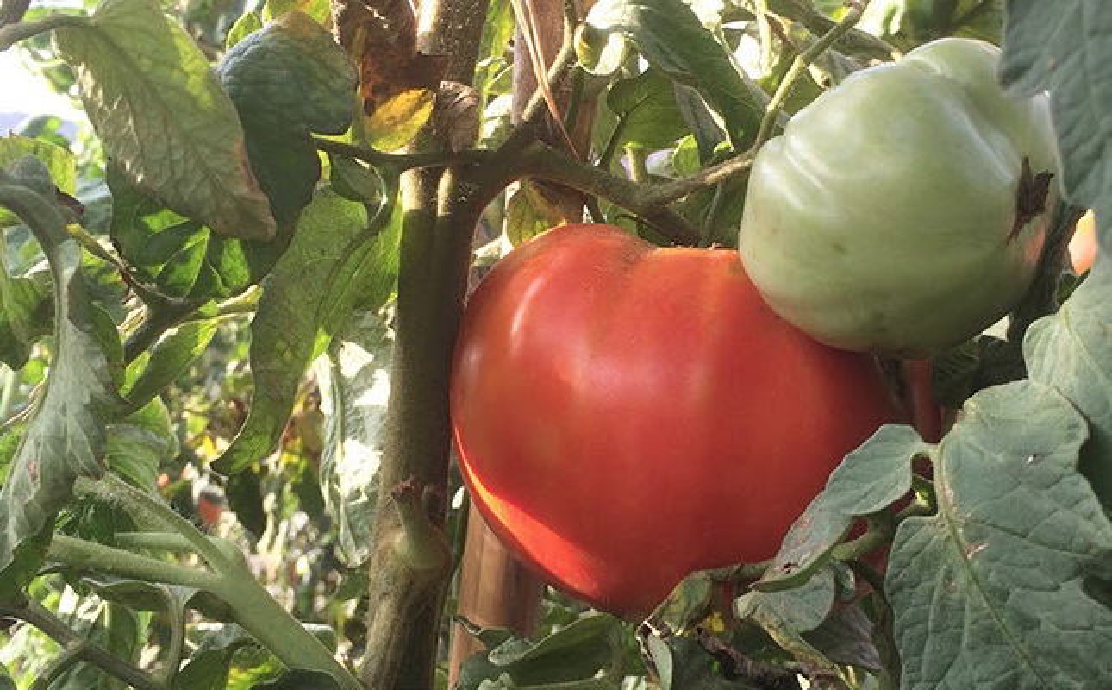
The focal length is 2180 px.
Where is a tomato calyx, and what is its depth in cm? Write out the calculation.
Pixel: (1030, 197)
Endpoints: (1011, 242), (1040, 171)
Size in the image = √((1040 - 1011)² + (242 - 171)²) = 77 px
Actual size ≈ 1.6 cm
Distance from the camera = focal length × actual size / size in the image = 2180 × 1.6 / 77 = 45.3 cm
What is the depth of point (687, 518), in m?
0.485
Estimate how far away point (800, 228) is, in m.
0.455
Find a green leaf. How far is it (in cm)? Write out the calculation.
Pixel: (290, 323)
Endpoints: (235, 471), (335, 195)
Size in the image = √((335 - 235)² + (471 - 195)²) = 294 px
Actual size ≈ 7.2 cm
Distance from the camera = focal length × actual size / size in the image = 2180 × 7.2 / 294 = 53.4 cm
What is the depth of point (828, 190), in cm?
45.1
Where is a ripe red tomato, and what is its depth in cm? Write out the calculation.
Pixel: (645, 413)
Endpoints: (456, 375), (862, 440)
Size in the image = √((862 - 456)² + (440 - 375)²) = 411 px
Actual size ≈ 9.3 cm
Distance from the camera = focal length × actual size / size in the image = 2180 × 9.3 / 411 = 49.3 cm
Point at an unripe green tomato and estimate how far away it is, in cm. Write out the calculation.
Pixel: (902, 204)
Endpoints: (781, 314), (1043, 97)
Size in the image = √((1043 - 781)² + (314 - 97)²) = 340 px
Actual size ≈ 7.0 cm
Distance from the camera = focal length × actual size / size in the image = 2180 × 7.0 / 340 = 44.9 cm
